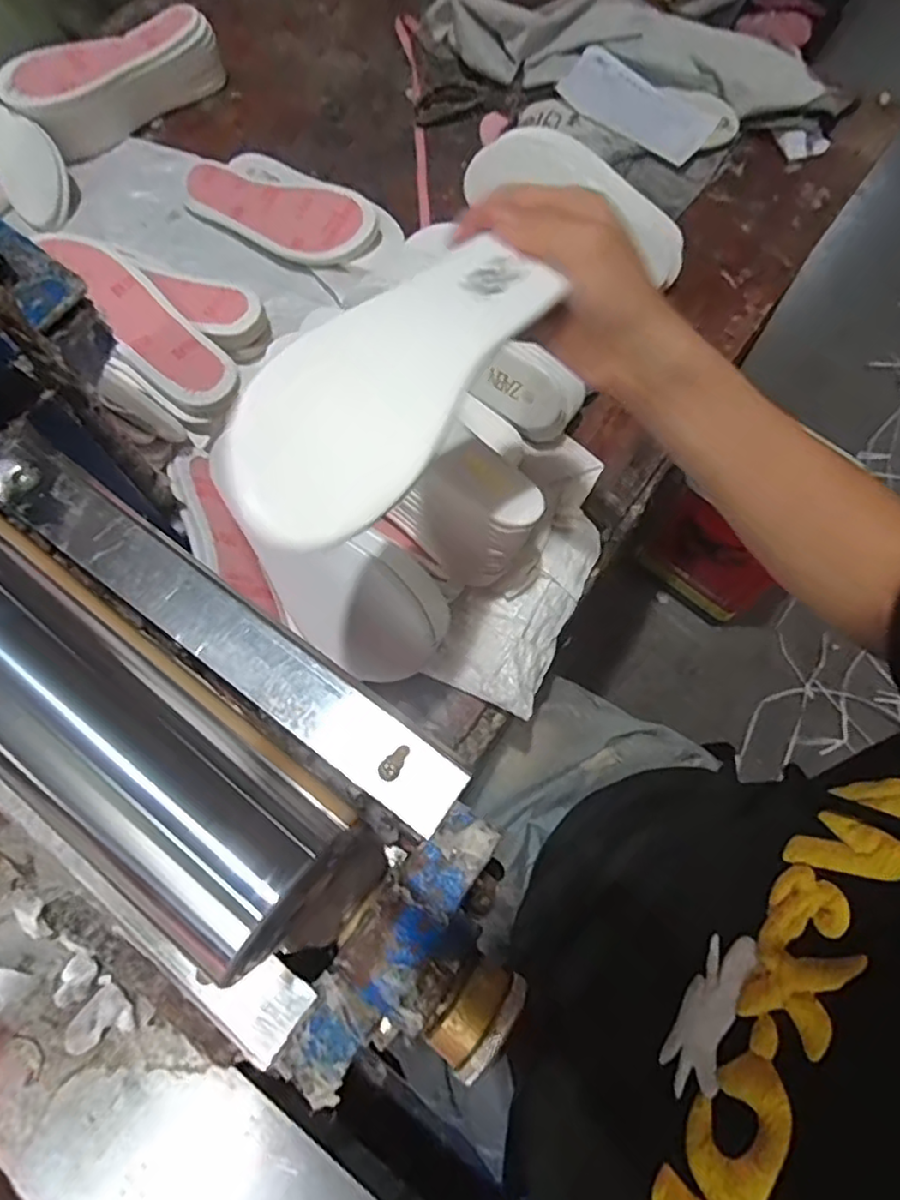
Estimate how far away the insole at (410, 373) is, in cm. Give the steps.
Endpoints: (242, 524), (515, 251)
Actual size ≈ 18.2 cm
Size in the image = sqrt((515 - 242)^2 + (524 - 251)^2) = 386 px
Focal length ≈ 650 px
Distance = focal length * actual size / size in the image = 650 * 18.2 / 386 = 30.6 cm
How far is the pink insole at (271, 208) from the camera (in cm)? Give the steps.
Endpoints: (187, 198), (377, 237)
Actual size ≈ 20.3 cm
Size in the image = sqrt((377 - 187)^2 + (237 - 198)^2) = 194 px
Distance = focal length * actual size / size in the image = 650 * 20.3 / 194 = 68.0 cm
